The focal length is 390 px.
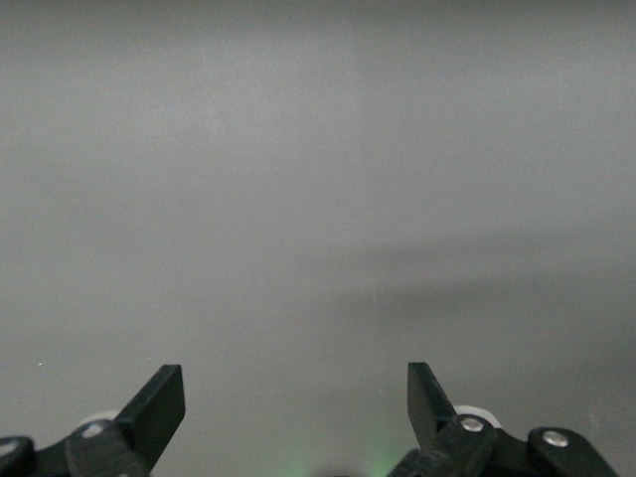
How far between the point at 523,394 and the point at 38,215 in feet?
2.71

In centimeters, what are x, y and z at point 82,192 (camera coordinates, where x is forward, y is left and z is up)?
(57.6, 35.9, 7.6)

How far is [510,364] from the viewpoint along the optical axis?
627 mm

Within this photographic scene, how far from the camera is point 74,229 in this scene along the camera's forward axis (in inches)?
23.16

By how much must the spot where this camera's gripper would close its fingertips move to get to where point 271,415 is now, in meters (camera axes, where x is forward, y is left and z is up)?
(0.488, 0.074, -0.232)

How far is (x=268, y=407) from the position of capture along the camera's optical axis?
0.65 m

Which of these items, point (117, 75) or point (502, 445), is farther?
point (117, 75)

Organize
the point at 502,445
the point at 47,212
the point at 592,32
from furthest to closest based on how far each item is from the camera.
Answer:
the point at 47,212
the point at 592,32
the point at 502,445

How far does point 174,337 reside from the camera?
2.048ft

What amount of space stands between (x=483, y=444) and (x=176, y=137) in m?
0.56

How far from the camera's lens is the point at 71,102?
54.9 cm

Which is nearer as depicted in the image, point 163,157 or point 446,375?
point 163,157

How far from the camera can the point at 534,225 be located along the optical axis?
57.9 centimetres

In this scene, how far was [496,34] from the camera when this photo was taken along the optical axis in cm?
52.4

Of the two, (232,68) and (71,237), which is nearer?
(232,68)

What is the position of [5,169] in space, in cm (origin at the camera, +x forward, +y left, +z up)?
(57.0, 47.1, 10.9)

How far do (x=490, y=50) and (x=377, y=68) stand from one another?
158mm

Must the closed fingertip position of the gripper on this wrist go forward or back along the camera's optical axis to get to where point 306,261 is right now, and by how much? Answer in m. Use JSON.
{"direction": "forward", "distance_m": 0.431}

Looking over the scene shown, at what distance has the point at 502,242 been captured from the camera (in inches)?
23.04

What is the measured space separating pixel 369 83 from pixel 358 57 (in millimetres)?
39

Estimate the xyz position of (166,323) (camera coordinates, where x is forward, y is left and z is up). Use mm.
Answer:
(619, 250, -130)

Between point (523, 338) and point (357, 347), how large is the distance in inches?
10.56

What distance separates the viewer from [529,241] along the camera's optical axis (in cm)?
58.4

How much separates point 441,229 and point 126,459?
0.55 m

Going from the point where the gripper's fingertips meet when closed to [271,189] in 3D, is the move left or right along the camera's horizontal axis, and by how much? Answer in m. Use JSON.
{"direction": "left", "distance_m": 0.063}

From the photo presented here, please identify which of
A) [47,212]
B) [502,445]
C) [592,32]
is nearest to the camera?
[502,445]

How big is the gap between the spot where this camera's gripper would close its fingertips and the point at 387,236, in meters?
0.44
